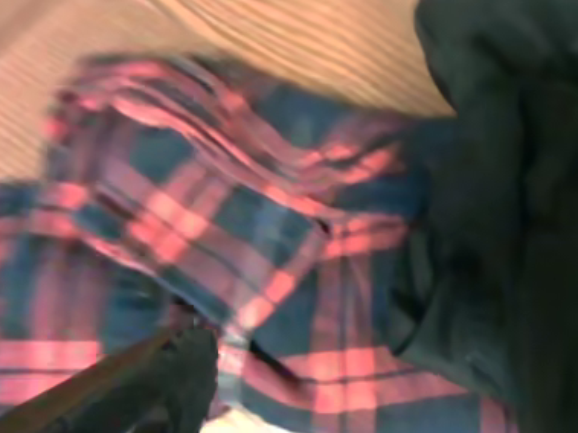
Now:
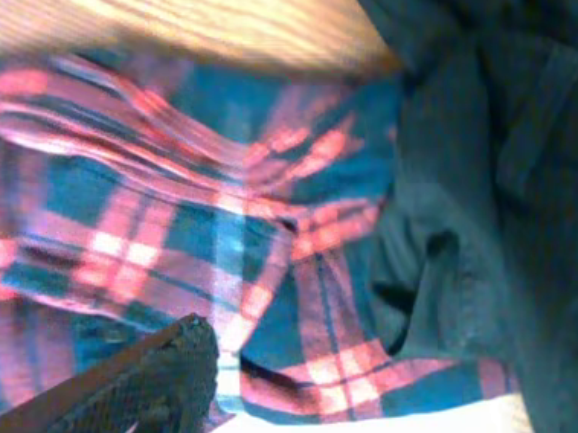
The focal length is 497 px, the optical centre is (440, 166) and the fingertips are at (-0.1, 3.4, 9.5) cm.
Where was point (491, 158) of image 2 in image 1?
[520, 181]
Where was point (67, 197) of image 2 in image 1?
[146, 160]
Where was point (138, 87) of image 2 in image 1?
[228, 90]
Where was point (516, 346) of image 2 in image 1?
[519, 374]
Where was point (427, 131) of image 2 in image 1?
[465, 153]
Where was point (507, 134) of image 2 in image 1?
[536, 160]
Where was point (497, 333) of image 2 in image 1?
[504, 361]
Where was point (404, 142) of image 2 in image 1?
[443, 163]
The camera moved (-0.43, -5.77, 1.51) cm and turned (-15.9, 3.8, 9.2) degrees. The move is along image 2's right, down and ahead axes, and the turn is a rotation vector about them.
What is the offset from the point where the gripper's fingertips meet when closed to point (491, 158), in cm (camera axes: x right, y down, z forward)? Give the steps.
Match in image 1: (520, 181)
Lens distortion: small
Without the rotation = (520, 181) rotated by (15.9, -3.8, -9.2) degrees = (479, 31)
Disparity in y = 31 - 158 = -127 px
Pixels from centre = 31 - 166 = -135 px
Depth = (focal length * move down - pixels from centre * move ahead) / disparity = (497 * (-5.77) - (-135) * 1.51) / (-127) = (-2867.69 - (-203.85)) / (-127) = -2663.84 / (-127) = 21.0 cm
Right of the camera = (x - centre x) * depth / focal length = (491 - 440) * 21.0 / 497 = 2.2 cm
Down from the camera = (y - centre y) * depth / focal length = (158 - 166) * 21.0 / 497 = -0.3 cm
Offset = (right, down, depth) - fingertips = (2.2, -0.3, 21.0) - (-0.1, 3.4, 9.5) = (2.3, -3.7, 11.5) cm
Is that point where the fingertips would close? no
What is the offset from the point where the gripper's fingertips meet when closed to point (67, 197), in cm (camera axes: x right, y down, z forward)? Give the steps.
Match in image 1: (146, 160)
Lens distortion: small
Without the rotation = (146, 160) rotated by (15.9, -3.8, -9.2) degrees = (81, 70)
Disparity in y = 70 - 197 = -127 px
Pixels from centre = 70 - 166 = -96 px
Depth = (focal length * move down - pixels from centre * move ahead) / disparity = (497 * (-5.77) - (-96) * 1.51) / (-127) = (-2867.69 - (-144.96)) / (-127) = -2722.73 / (-127) = 21.4 cm
Right of the camera ≈ -16.3 cm
Down from the camera ≈ 1.3 cm
Offset = (right, down, depth) - fingertips = (-16.3, 1.3, 21.4) - (-0.1, 3.4, 9.5) = (-16.2, -2.1, 11.9) cm
Is that point where the fingertips would close? no
